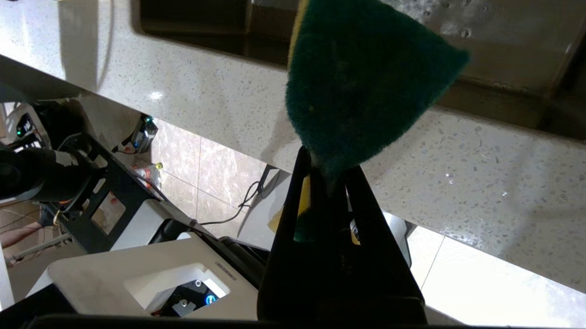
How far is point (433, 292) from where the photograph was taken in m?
1.166

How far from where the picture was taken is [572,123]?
255 millimetres

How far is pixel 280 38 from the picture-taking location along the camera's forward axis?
52.0cm

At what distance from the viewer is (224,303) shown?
37.2 cm

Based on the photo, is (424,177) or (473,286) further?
(473,286)

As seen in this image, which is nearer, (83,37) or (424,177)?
(424,177)

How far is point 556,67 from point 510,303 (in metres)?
1.019

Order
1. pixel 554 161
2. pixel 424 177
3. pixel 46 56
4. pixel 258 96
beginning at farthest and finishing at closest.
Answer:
pixel 46 56 > pixel 258 96 > pixel 424 177 > pixel 554 161

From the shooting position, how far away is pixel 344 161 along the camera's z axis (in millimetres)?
100

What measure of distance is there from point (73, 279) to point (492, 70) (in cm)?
50.7

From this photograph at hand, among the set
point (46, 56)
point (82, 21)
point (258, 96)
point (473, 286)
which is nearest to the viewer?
point (258, 96)

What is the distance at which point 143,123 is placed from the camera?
5.861ft

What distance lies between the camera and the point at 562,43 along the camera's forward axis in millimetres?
343

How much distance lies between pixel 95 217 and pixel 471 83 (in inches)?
24.52

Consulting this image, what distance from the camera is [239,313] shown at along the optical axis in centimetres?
37.0

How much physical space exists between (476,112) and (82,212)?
611mm

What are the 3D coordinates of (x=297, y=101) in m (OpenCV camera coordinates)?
(0.001, -0.020, 0.097)

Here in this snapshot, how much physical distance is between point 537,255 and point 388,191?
0.119 m

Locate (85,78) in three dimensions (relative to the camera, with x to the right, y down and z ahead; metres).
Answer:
(-0.322, -0.133, 0.474)

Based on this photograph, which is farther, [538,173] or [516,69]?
[516,69]

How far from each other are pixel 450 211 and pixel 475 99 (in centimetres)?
12.5

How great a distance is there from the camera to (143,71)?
402 millimetres

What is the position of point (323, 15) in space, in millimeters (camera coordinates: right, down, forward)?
(9, -44, 91)
